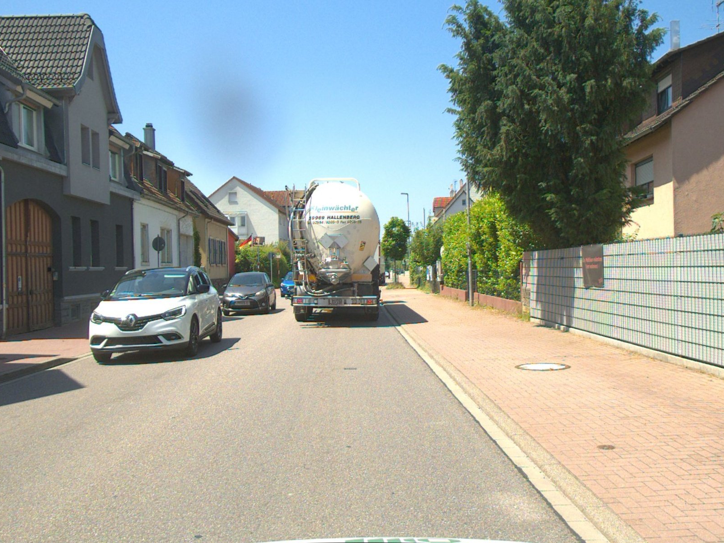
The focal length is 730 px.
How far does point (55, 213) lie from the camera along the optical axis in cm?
2139

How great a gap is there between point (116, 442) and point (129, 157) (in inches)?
937

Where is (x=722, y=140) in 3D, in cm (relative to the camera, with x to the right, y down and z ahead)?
(1111, -384, 2247)

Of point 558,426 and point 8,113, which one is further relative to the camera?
point 8,113

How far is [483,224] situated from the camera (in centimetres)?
2438

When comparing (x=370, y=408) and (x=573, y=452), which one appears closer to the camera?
(x=573, y=452)

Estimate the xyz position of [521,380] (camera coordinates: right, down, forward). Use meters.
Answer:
(2.07, 1.34, 9.47)

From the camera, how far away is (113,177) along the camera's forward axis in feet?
93.0

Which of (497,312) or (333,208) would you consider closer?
(333,208)

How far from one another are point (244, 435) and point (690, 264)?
678 centimetres

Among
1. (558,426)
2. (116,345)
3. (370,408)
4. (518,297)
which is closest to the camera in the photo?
(558,426)

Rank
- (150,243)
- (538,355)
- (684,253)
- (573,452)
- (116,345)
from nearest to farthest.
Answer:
1. (573,452)
2. (684,253)
3. (538,355)
4. (116,345)
5. (150,243)

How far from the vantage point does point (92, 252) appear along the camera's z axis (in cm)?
2512

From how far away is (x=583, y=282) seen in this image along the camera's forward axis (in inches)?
582

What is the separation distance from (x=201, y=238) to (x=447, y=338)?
32.3m

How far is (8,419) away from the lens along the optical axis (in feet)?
26.4

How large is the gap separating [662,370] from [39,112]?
18.1 m

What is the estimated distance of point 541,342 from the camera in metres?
13.7

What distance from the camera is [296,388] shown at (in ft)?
30.9

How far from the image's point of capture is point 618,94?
1440cm

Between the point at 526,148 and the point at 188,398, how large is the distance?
9305mm

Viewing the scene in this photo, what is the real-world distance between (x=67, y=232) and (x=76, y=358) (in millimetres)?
9145

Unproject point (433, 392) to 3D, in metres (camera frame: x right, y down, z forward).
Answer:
(0.90, 1.44, 9.11)
